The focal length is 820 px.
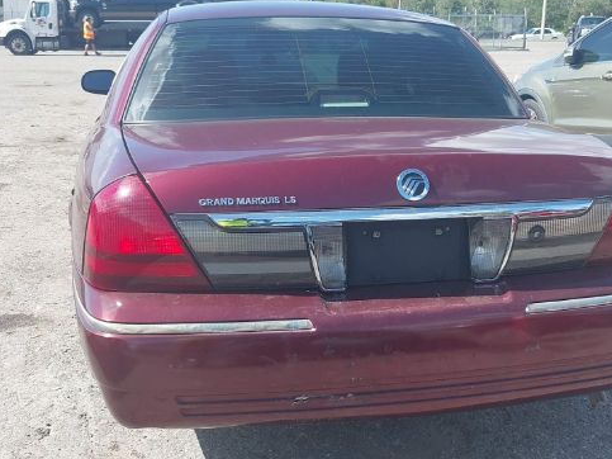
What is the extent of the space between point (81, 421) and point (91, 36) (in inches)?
1244

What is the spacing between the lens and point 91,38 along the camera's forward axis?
3316cm

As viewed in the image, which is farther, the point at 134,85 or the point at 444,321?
the point at 134,85

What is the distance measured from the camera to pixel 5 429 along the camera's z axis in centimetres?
341

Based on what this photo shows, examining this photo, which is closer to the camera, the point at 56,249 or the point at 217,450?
the point at 217,450

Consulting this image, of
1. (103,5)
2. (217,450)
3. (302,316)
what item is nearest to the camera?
(302,316)

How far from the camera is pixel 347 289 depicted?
2546 mm

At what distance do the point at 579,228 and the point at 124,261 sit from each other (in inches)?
57.9

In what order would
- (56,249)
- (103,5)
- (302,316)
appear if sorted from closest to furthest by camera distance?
(302,316)
(56,249)
(103,5)

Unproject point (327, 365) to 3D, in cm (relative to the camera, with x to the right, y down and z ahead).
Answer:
(6, 40, 243)

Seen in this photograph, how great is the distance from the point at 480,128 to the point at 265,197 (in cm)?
108

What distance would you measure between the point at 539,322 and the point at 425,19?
201cm

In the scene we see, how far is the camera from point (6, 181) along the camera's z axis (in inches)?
325

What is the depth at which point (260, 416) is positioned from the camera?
8.15 ft

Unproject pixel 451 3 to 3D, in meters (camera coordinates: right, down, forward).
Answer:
(12.93, -20.06, 72.02)

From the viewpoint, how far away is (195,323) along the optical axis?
7.96 ft

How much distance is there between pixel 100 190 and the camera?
8.55ft

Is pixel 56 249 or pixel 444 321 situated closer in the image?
pixel 444 321

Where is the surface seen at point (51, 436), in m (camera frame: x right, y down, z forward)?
(-1.01, 0.82, 3.34)

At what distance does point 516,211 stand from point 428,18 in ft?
6.10

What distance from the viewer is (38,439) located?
3324 mm

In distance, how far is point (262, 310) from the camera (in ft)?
8.06

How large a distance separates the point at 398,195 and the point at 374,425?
1267 mm
